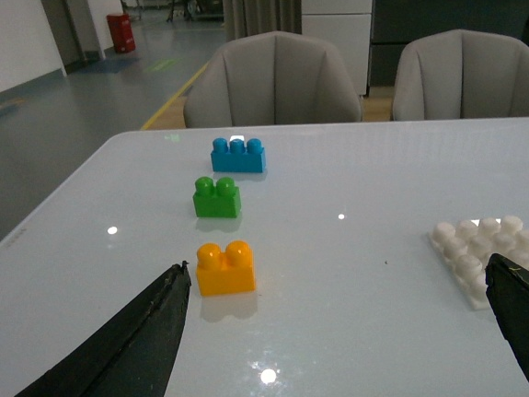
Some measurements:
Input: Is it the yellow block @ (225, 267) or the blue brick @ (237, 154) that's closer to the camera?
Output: The closer one is the yellow block.
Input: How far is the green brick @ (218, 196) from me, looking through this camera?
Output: The camera is 534 millimeters from the green brick @ (218, 196).
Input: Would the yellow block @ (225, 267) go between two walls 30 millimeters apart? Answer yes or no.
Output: No.
